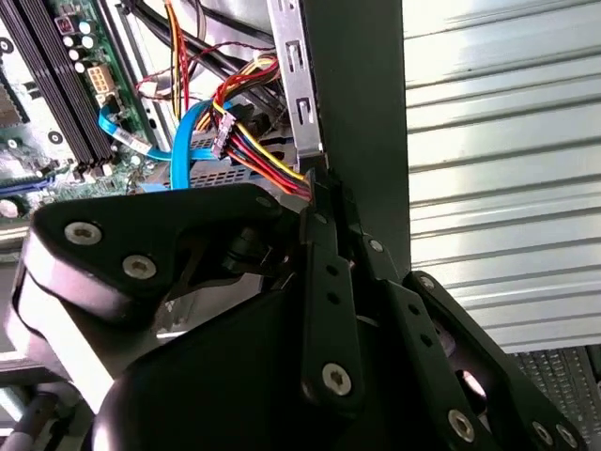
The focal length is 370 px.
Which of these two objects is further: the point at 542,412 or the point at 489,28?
the point at 489,28

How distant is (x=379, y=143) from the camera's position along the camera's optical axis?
160 mm

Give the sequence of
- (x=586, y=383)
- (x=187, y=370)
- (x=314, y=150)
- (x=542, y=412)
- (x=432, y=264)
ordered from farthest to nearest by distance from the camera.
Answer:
(x=586, y=383) → (x=432, y=264) → (x=314, y=150) → (x=542, y=412) → (x=187, y=370)

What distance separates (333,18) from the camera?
0.443 ft

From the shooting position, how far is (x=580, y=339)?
482 mm

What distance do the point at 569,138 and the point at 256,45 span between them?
0.959 feet

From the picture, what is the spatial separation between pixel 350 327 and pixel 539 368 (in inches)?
25.28

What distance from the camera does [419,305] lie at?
0.323ft

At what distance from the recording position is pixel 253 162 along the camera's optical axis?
6.48 inches

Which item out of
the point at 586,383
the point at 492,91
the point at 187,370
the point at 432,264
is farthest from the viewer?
the point at 586,383

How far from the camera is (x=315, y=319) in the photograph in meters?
0.07

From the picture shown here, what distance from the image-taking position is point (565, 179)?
14.22 inches

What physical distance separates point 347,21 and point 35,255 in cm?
12.4

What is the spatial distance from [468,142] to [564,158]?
0.10 meters

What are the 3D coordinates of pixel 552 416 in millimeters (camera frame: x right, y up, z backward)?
(59, -45, -86)

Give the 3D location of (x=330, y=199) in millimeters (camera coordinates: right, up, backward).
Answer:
(12, 9, -147)

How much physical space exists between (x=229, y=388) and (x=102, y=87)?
29.8 cm

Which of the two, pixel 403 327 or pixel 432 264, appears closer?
pixel 403 327

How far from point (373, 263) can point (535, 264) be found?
1.277 ft

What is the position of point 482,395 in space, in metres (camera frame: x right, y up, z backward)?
(0.047, -0.045, -0.096)

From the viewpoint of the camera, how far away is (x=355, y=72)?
14.5cm

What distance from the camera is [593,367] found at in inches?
22.84

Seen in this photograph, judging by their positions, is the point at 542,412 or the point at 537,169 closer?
the point at 542,412
